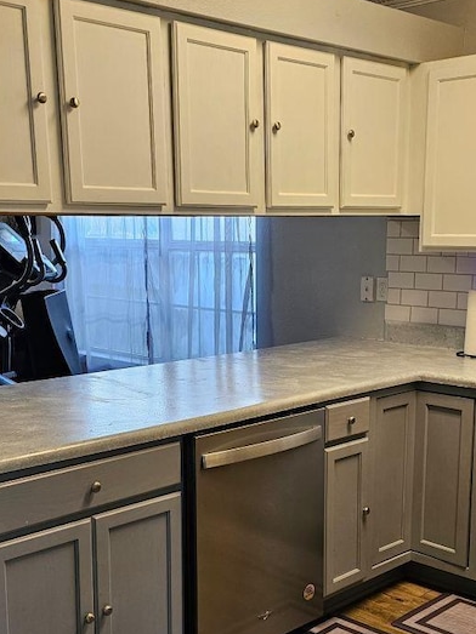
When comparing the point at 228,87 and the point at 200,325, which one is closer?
the point at 228,87

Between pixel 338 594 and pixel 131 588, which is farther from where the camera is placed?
pixel 338 594

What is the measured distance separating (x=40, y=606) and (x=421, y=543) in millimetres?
1683

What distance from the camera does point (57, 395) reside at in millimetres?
2715

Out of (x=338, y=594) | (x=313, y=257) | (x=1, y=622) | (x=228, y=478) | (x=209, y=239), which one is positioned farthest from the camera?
(x=209, y=239)

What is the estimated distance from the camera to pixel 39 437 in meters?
2.18

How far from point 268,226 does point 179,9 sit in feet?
6.10

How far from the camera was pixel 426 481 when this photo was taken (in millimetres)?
3227

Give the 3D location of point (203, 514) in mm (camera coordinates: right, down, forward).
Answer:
(-101, 574, 2439)

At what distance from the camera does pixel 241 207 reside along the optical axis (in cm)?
301

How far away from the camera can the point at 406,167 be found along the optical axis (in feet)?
11.8

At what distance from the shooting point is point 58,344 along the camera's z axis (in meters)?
5.52

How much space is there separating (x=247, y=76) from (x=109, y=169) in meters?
0.67

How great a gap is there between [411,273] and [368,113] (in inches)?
31.0

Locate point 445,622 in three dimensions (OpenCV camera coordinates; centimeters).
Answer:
(75, 110, 298)

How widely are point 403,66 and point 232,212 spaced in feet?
3.70

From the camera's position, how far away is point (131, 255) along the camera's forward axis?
6.01 m

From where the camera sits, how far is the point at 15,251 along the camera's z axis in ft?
12.9

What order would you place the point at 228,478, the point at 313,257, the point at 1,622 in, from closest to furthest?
the point at 1,622 < the point at 228,478 < the point at 313,257

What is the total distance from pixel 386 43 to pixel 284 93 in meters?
0.58

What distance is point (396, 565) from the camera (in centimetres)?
322

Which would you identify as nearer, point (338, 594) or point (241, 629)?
point (241, 629)

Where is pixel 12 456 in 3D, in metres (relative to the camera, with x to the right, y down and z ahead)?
(-0.53, 0.33, 2.01)
